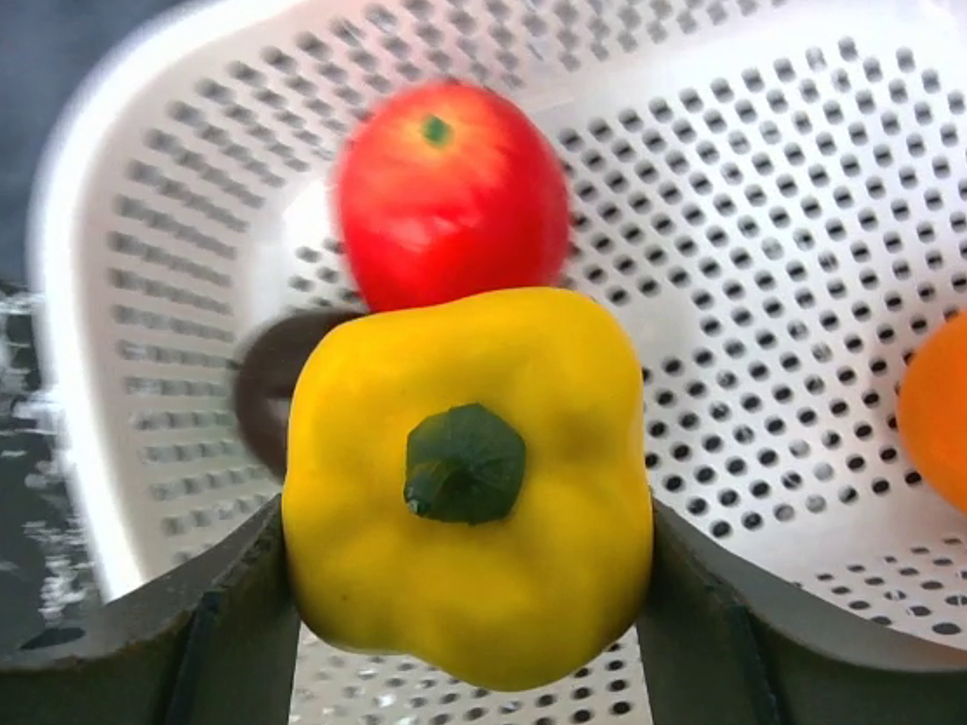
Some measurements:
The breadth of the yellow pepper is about 6 centimeters.
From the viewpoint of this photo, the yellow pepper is 10 centimeters away.
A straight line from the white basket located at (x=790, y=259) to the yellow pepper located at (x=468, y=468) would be 20 centimeters long.
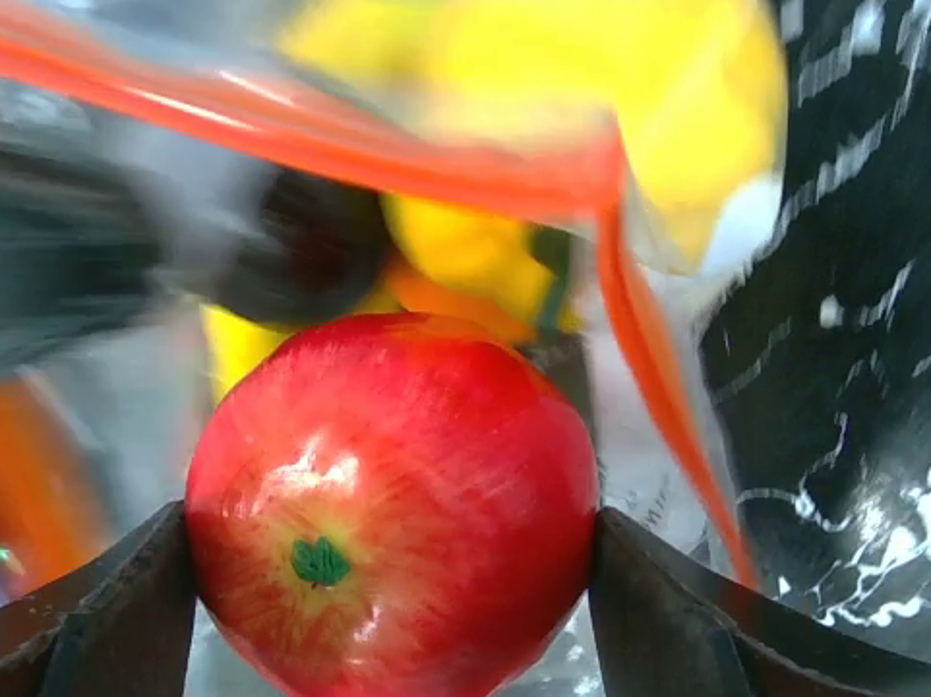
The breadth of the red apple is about 7 centimeters.
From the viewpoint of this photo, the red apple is 11 centimeters away.
